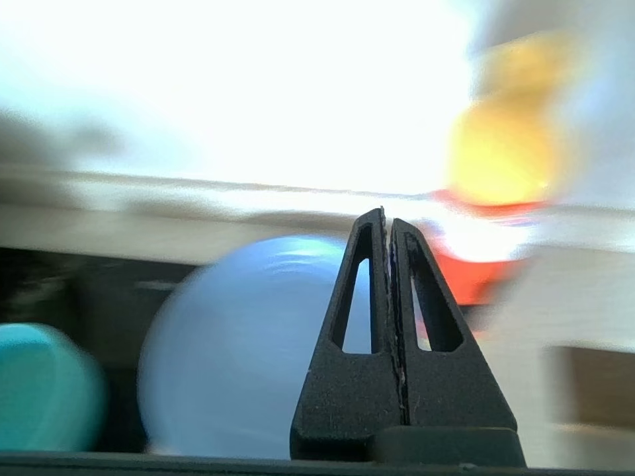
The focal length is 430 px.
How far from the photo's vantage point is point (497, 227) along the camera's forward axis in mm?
209

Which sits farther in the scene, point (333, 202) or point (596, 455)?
point (333, 202)

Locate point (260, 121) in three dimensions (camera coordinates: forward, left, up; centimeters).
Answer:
(34.9, 4.4, 9.3)

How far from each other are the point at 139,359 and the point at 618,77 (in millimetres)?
397

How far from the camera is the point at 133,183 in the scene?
1.428ft

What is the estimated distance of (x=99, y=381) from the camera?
0.346 m

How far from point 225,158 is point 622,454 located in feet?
1.241

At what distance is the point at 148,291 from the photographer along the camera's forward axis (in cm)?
38.9

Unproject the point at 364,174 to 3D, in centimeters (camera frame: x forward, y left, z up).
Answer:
(37.2, -4.1, 5.4)

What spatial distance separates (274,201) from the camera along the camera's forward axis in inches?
16.24

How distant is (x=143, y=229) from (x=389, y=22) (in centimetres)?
29.6

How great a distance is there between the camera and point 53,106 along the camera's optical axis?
388mm

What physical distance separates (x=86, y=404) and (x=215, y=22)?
27.1 cm

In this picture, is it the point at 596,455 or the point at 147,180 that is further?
the point at 147,180

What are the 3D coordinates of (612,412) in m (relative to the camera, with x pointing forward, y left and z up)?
(0.295, -0.212, -0.125)

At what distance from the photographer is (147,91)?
1.142 feet

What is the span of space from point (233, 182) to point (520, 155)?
0.936ft

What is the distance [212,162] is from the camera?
1.303 feet

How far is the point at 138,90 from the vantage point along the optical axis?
350 millimetres

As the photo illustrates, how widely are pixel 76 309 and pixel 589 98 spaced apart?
0.431 m
